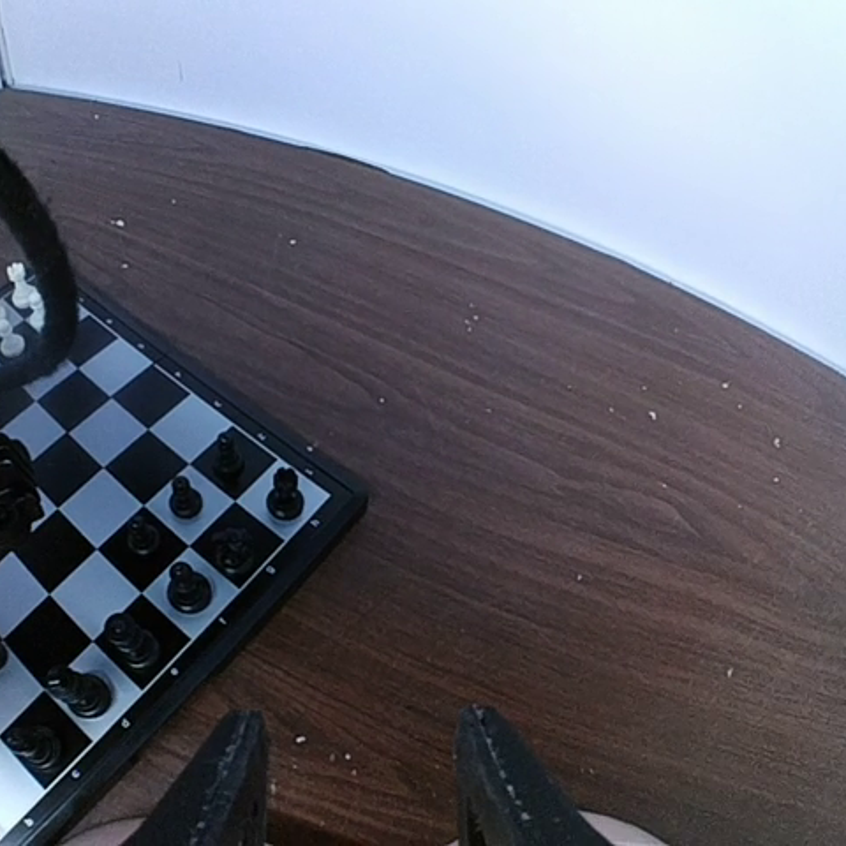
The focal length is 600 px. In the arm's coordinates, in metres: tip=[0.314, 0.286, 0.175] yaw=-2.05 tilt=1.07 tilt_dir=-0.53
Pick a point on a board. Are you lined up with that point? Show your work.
Board: pixel (129, 418)
Going straight down, the gripper lands at: (331, 784)
Offset right in the picture ~ -0.110 m
Offset up in the picture ~ 0.174 m
Picture right, in the arm's axes = (cos(yaw), sin(yaw)) = (cos(-2.05), sin(-2.05)) = (-0.461, -0.887)
Picture up, in the arm's axes = (-sin(yaw), cos(yaw)) = (0.887, -0.461)
Move = offset right * picture right + offset up * picture up = -0.110 * (-0.461, -0.887) + 0.174 * (0.887, -0.461) = (0.205, 0.017) m
Goal = tip + move = (0.314, 0.286) + (0.205, 0.017) = (0.519, 0.303) m
Length of the move = sqrt(0.205**2 + 0.017**2) = 0.206 m
Lined up (within 0.02 m)? 0.206 >= 0.02, so no
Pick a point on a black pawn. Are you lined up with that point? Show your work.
Black pawn: pixel (83, 691)
Going straight down, the gripper lands at: (331, 784)
Offset right in the picture ~ -0.103 m
Offset up in the picture ~ 0.029 m
Picture right, in the arm's axes = (cos(yaw), sin(yaw)) = (cos(-2.05), sin(-2.05)) = (-0.461, -0.887)
Picture up, in the arm's axes = (-sin(yaw), cos(yaw)) = (0.887, -0.461)
Move = offset right * picture right + offset up * picture up = -0.103 * (-0.461, -0.887) + 0.029 * (0.887, -0.461) = (0.073, 0.078) m
Goal = tip + move = (0.314, 0.286) + (0.073, 0.078) = (0.387, 0.364) m
Length of the move = sqrt(0.073**2 + 0.078**2) = 0.107 m
Lined up (within 0.02 m)? 0.107 >= 0.02, so no
